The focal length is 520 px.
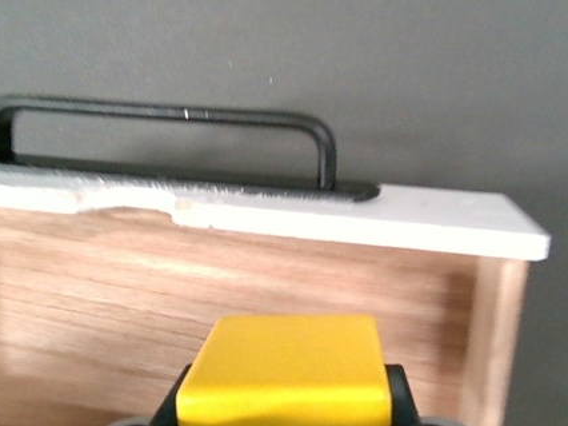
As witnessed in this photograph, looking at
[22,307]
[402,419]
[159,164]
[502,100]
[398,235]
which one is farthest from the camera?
[159,164]

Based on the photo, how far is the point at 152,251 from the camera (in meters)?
0.28

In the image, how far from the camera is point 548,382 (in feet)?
1.26

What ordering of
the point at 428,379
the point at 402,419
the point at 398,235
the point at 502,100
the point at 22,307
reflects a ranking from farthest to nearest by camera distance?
the point at 502,100, the point at 22,307, the point at 428,379, the point at 398,235, the point at 402,419

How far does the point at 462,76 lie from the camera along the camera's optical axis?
1.129ft

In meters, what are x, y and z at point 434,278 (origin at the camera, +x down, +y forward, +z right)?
(0.033, 0.258, 0.076)

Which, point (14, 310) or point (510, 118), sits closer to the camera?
point (14, 310)

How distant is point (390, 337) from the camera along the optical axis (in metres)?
0.27

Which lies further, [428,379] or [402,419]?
[428,379]

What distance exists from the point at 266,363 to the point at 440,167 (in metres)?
0.26

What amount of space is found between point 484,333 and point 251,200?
120 mm

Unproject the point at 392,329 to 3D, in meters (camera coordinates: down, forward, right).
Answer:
(0.061, 0.267, 0.057)

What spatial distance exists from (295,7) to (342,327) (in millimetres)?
264

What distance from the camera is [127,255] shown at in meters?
0.28

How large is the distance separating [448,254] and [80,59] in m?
0.30

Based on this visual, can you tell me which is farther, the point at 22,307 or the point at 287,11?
the point at 287,11

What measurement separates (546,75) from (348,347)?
28.0 centimetres

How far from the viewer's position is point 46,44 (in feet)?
1.28

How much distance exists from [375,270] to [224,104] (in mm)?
182

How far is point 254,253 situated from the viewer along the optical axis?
0.877ft

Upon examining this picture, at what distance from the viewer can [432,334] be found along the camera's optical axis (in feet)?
0.87

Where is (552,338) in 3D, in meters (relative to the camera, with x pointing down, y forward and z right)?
(0.095, 0.377, 0.204)

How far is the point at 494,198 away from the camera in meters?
0.25
